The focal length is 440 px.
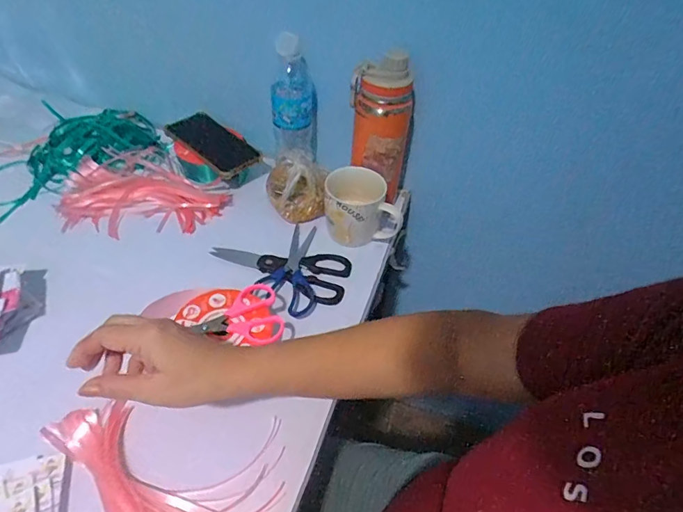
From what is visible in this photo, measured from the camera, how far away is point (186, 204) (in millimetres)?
671

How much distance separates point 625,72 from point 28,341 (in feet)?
2.20

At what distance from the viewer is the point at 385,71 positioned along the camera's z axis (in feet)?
1.85

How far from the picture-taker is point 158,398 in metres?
0.35

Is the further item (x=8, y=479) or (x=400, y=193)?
(x=400, y=193)

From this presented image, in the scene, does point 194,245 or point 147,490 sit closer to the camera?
point 147,490

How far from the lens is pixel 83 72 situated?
2.719 feet

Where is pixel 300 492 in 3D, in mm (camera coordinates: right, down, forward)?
(-40, 231, 428)

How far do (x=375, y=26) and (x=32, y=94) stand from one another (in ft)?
2.39

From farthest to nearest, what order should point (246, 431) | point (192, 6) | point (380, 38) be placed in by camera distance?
1. point (192, 6)
2. point (380, 38)
3. point (246, 431)

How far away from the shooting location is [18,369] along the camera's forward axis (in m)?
0.49

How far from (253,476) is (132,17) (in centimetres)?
72.9

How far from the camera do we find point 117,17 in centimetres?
73.6

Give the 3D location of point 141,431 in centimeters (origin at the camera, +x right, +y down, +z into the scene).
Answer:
(-20.3, 17.9, 44.6)

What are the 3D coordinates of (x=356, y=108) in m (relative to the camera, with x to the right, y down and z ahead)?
(0.020, -0.201, 0.597)

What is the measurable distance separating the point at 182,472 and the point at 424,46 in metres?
0.52

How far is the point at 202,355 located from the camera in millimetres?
358

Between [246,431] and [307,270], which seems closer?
[246,431]

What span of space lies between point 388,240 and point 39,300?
1.524 feet

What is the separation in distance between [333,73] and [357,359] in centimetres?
45.4

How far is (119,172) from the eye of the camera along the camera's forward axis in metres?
0.72

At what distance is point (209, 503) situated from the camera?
0.41 metres

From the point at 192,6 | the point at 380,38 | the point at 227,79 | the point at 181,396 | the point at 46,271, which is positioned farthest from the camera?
the point at 227,79
